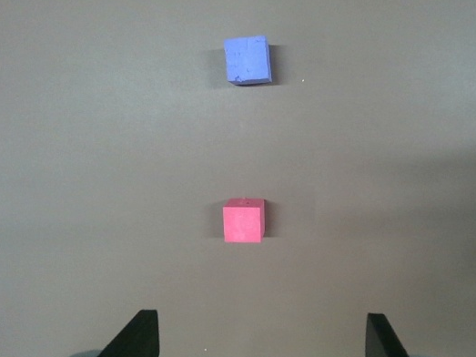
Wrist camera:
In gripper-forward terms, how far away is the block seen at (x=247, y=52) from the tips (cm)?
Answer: Approx. 36.7 centimetres.
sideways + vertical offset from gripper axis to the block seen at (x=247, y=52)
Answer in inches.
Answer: Go 1.8 inches left and 9.6 inches up.
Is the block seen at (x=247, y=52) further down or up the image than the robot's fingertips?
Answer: The block seen at (x=247, y=52) is further up in the image.
